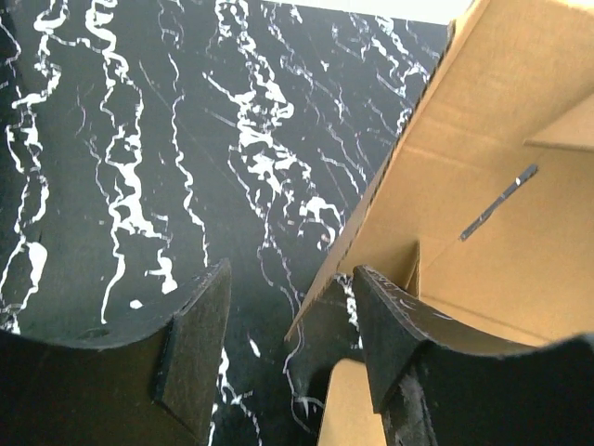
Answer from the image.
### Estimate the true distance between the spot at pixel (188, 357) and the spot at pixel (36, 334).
About 14.3 cm

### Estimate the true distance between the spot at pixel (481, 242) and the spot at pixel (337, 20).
About 37.6 cm

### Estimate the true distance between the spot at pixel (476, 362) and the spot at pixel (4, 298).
About 22.7 cm

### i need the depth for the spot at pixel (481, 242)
About 20.0 cm

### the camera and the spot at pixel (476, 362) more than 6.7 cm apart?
No

